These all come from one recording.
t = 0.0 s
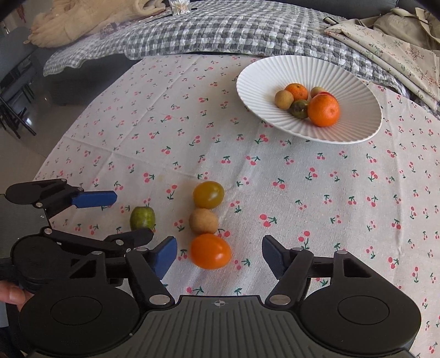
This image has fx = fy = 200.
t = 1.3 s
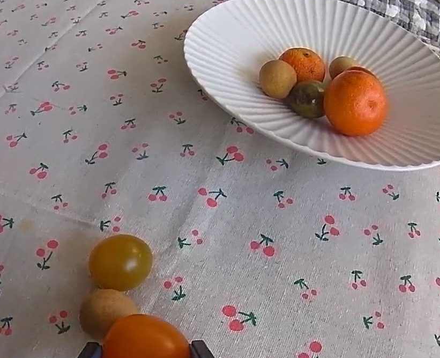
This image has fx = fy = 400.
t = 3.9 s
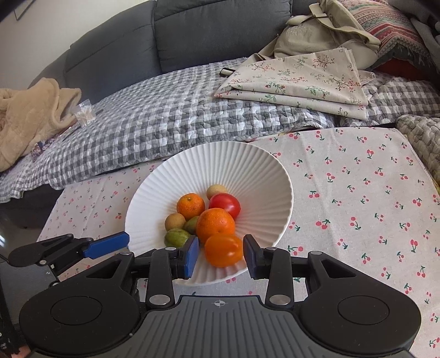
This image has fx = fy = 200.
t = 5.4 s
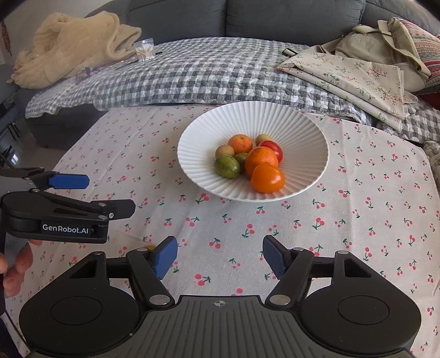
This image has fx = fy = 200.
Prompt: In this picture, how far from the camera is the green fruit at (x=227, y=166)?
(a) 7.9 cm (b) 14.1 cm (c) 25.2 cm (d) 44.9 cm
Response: c

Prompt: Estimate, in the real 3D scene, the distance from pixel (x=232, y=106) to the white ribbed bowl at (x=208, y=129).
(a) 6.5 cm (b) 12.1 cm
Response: a

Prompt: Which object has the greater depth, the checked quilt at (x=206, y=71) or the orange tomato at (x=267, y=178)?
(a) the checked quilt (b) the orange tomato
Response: a

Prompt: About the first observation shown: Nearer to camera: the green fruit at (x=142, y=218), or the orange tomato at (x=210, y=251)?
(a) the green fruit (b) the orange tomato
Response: b

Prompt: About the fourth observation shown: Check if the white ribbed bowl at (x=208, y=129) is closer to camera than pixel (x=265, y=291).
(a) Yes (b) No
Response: b

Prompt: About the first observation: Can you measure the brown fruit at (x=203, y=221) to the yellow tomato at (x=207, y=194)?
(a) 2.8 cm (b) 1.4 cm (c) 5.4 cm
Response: a

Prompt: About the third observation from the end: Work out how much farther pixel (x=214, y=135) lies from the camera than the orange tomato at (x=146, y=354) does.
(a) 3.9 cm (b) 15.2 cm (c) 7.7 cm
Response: b

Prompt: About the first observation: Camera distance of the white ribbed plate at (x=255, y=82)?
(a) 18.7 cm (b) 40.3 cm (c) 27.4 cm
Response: c

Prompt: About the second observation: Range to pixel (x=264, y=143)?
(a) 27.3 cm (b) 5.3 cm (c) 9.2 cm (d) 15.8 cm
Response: a

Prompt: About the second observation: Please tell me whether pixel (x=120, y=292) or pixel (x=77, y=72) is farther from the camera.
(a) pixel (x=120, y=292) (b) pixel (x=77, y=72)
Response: b

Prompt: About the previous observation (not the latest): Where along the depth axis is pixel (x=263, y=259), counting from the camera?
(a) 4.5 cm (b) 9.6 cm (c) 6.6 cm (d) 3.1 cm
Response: b

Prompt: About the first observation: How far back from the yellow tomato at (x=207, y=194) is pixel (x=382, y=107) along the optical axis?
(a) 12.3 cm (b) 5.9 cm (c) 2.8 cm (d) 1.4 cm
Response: b

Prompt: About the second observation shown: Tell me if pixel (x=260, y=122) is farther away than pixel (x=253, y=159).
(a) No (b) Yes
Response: a

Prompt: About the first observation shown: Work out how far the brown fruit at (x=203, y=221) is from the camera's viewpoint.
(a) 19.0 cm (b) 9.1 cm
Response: a

